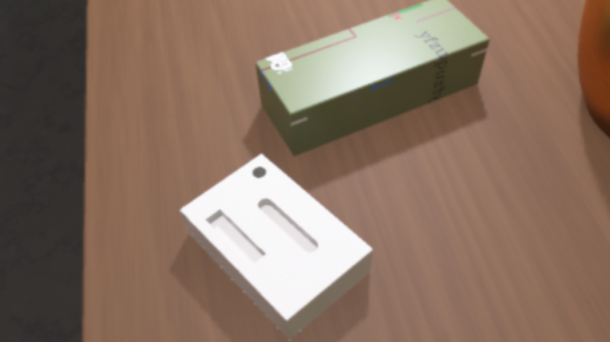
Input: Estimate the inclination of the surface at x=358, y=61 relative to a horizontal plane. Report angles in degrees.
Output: 0°
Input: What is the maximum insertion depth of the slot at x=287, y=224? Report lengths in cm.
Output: 0.8 cm
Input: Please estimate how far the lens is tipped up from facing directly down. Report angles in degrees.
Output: 40°
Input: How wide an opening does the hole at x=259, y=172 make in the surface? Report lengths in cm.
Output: 1.0 cm
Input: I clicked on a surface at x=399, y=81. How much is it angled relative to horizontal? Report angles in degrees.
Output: 89°
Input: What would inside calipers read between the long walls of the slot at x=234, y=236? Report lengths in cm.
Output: 1.2 cm
